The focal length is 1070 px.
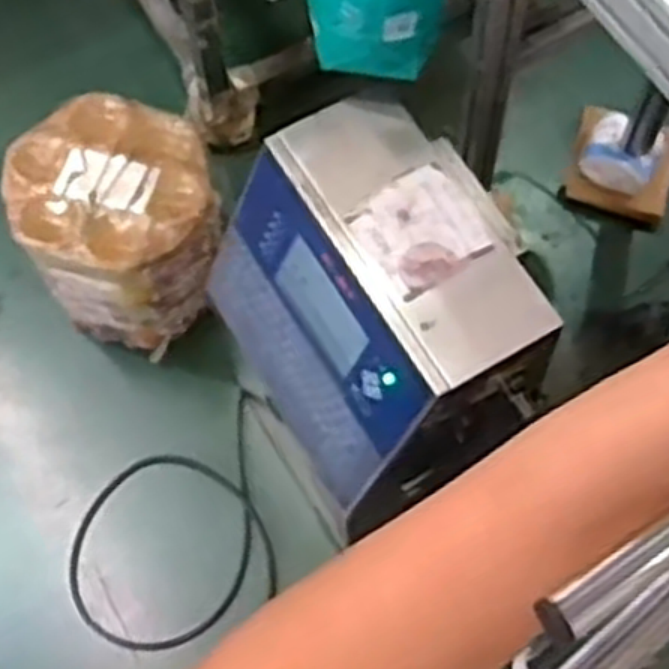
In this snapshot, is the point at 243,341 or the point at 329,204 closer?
the point at 329,204

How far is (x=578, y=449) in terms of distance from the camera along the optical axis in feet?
1.136

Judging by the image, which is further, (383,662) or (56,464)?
(56,464)

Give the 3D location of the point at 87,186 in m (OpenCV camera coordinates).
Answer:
(-0.349, -0.210, 1.531)

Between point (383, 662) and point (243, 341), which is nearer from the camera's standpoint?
point (383, 662)

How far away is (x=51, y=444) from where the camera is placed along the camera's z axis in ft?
5.567

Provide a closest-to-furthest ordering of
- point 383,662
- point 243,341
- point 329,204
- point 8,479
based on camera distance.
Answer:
point 383,662, point 329,204, point 243,341, point 8,479

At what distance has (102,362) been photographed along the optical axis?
1742 mm

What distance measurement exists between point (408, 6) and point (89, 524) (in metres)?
0.916

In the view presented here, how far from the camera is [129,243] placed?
1.452 metres

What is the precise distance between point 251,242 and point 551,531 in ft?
3.214

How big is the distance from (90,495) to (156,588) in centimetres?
18.4

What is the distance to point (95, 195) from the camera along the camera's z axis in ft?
5.015

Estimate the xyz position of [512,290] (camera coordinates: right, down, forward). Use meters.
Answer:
(0.188, -0.047, 1.123)

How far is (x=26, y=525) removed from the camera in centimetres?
163.8

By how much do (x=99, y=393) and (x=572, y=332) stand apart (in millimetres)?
761

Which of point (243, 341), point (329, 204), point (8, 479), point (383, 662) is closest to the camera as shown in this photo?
point (383, 662)

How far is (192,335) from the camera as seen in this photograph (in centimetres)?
175.2

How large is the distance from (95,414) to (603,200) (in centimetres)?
92.0

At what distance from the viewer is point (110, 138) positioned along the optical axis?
152.0 cm

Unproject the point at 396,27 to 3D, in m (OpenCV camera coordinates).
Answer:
(0.068, -0.334, 1.157)

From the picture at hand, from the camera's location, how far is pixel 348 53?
1.176 metres

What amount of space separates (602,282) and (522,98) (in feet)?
1.301
